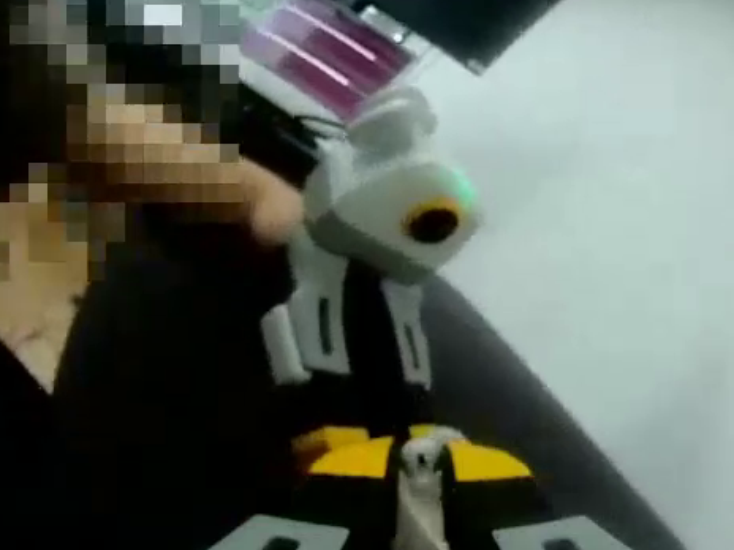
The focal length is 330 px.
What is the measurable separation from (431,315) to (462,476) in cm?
38.5

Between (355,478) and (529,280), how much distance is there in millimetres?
727

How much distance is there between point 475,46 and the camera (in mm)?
489

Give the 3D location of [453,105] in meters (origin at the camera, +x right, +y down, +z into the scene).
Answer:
(0.320, -0.686, 1.185)

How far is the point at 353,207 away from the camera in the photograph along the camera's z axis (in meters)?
0.138

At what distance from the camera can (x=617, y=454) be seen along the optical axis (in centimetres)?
41.3

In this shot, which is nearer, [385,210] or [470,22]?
[385,210]

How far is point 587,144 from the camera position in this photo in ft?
2.255

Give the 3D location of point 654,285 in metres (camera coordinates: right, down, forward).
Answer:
(0.549, 0.015, 0.471)

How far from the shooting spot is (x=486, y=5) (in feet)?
1.486

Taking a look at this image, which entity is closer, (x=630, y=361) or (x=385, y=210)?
(x=385, y=210)

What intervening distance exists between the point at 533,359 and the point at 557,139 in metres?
0.606

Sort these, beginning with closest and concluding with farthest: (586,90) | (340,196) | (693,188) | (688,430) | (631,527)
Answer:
(340,196) → (631,527) → (688,430) → (693,188) → (586,90)

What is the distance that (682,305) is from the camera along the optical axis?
0.411 m

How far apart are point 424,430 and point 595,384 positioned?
0.564m

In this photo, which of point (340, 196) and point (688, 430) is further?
point (688, 430)

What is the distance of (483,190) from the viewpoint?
35.70 inches

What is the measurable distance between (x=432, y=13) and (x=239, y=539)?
0.726 metres

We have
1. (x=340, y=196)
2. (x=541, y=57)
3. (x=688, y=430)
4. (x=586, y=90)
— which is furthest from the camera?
(x=541, y=57)

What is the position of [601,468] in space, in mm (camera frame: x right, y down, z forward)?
(339, 294, 345)

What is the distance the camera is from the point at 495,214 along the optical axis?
843mm

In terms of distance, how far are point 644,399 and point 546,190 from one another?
55.6 cm

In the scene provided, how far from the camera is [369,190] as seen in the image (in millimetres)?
134
